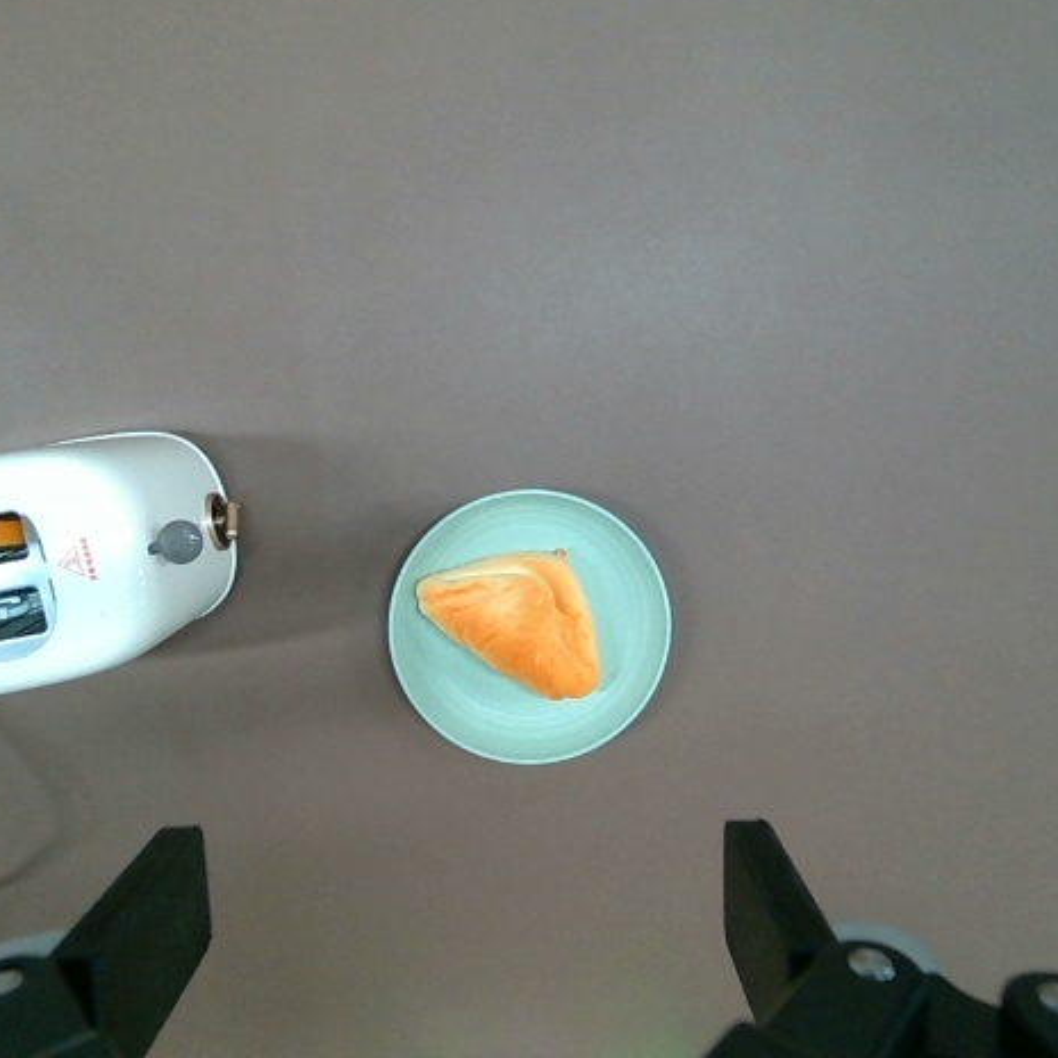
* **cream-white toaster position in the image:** 5,574
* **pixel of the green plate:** 640,649
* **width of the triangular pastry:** 9.5 cm
